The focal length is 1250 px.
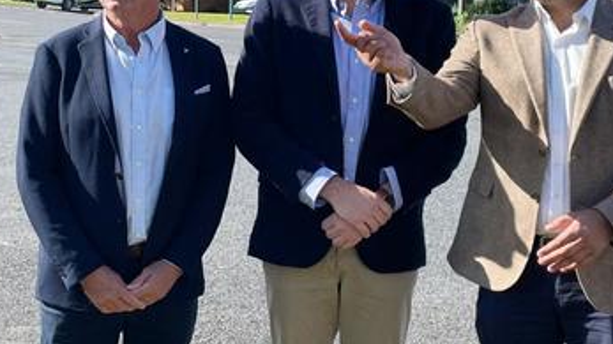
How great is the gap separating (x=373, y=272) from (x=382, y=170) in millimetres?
322

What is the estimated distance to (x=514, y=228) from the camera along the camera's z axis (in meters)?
3.65

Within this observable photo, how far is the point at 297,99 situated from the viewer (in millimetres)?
3831

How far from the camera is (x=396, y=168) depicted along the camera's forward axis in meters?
3.81

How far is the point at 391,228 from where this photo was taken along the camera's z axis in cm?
387

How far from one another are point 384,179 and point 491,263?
410mm

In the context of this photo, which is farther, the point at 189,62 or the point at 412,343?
the point at 412,343

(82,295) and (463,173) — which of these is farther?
(463,173)

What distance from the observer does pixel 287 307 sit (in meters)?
3.92

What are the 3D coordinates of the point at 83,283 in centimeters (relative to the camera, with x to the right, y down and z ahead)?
(-65, 33, 362)

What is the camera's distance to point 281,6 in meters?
3.92

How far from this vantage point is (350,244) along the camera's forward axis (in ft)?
12.2

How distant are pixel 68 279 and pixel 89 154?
1.23 ft

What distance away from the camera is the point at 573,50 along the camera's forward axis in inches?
142

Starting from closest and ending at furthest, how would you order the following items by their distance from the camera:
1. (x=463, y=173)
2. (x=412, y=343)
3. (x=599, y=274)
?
(x=599, y=274)
(x=412, y=343)
(x=463, y=173)

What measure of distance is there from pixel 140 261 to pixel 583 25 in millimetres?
1472

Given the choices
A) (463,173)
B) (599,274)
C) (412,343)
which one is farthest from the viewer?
(463,173)

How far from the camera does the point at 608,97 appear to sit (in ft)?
11.5

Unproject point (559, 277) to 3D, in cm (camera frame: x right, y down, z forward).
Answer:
(71, 30, 358)

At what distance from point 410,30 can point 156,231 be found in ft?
3.28

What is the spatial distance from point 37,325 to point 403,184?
127 inches

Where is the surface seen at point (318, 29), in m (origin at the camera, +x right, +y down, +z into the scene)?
(0.04, -0.44, 3.85)

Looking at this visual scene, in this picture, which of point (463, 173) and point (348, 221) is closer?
point (348, 221)
